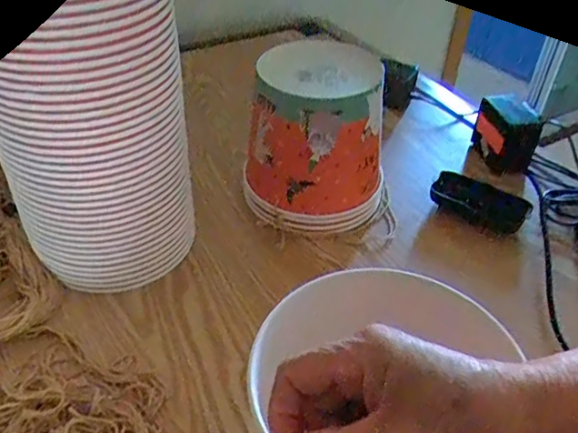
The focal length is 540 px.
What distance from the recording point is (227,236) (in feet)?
1.930

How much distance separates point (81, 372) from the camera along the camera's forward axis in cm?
44.8

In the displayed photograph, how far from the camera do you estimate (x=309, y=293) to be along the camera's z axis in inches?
14.30

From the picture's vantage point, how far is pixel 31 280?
50.6 cm

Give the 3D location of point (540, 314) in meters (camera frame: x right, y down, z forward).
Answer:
(0.247, 0.096, 0.533)

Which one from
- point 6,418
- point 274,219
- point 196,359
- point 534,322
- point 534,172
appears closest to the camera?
point 6,418

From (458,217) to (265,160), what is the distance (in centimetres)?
22.3

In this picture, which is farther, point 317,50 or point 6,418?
point 317,50

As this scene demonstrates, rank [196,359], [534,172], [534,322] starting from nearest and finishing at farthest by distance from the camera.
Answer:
1. [196,359]
2. [534,322]
3. [534,172]

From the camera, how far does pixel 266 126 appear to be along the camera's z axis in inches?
21.70

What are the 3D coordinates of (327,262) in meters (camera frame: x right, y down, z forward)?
(0.040, 0.048, 0.564)

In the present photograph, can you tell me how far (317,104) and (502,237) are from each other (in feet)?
0.819

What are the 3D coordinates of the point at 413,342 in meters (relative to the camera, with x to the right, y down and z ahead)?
(0.059, 0.059, 0.254)

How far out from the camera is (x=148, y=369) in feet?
1.491

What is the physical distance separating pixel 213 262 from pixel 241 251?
0.032 meters

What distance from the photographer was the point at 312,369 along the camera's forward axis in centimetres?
26.3

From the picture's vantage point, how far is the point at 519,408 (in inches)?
9.54

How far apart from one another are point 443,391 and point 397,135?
0.543m

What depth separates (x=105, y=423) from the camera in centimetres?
39.4

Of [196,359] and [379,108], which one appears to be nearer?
[196,359]

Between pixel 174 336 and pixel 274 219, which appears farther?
pixel 274 219

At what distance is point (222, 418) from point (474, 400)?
0.244 metres
